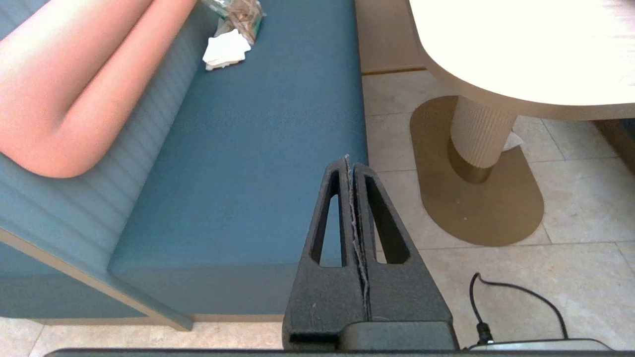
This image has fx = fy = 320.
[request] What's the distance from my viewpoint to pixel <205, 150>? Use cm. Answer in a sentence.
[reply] It's roughly 82.9 cm from the lens.
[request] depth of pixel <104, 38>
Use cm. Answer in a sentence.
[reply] That's 64.3 cm.
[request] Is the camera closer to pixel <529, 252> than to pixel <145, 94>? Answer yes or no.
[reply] no
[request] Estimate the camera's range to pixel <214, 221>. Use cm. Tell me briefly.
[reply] About 69.6 cm from the camera.
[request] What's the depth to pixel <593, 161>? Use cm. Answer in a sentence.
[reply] It's roughly 124.5 cm from the lens.
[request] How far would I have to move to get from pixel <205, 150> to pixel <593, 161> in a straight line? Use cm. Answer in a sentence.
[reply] I'd say 141.6 cm.
